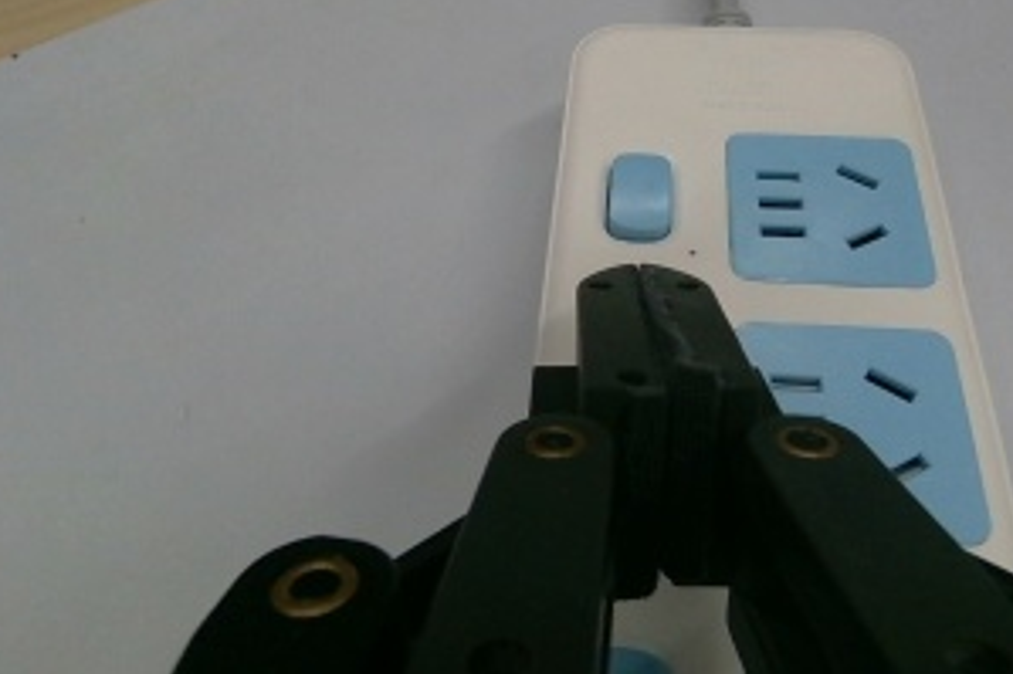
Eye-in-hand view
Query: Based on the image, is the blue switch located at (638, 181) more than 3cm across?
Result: No
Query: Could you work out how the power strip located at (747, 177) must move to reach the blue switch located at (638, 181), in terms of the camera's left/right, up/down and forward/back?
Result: Left 2.0cm; down 0.1cm; back 0.3cm
